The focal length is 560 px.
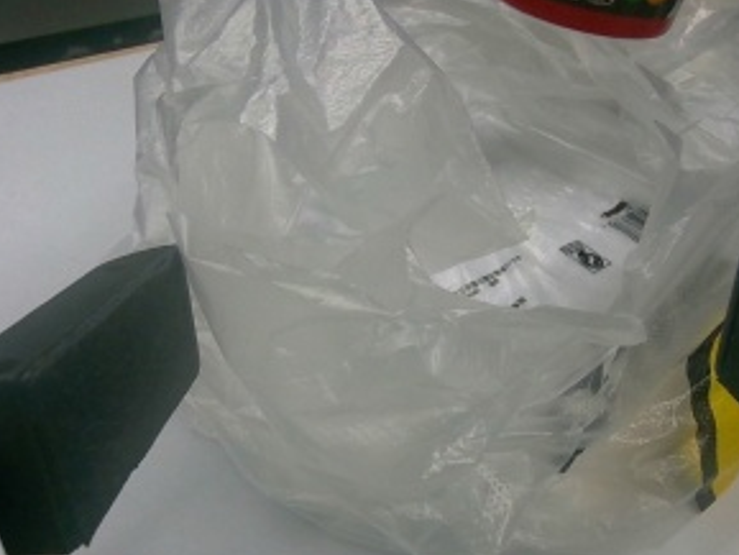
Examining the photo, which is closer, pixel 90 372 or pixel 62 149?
pixel 90 372

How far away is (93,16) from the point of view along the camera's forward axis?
157.7cm

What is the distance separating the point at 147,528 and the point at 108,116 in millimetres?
269

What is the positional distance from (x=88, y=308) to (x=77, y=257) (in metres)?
0.201

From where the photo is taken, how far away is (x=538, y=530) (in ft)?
0.467

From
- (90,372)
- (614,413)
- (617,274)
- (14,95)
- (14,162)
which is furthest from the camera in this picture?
(14,95)

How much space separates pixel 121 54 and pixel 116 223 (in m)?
0.215

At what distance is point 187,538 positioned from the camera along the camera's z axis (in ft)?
0.525

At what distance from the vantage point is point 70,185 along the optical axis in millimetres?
292

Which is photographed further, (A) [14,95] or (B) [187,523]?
(A) [14,95]

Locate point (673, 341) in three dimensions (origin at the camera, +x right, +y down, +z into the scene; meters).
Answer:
(0.085, 0.018, 0.148)

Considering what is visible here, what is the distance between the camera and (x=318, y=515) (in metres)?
0.157

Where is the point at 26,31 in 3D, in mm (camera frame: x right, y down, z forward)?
(-867, -625, 1497)

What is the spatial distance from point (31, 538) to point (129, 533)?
0.113 m

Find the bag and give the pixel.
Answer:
[441,310]

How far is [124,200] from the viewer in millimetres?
284

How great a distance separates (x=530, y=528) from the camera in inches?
5.62

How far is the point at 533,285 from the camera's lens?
243mm
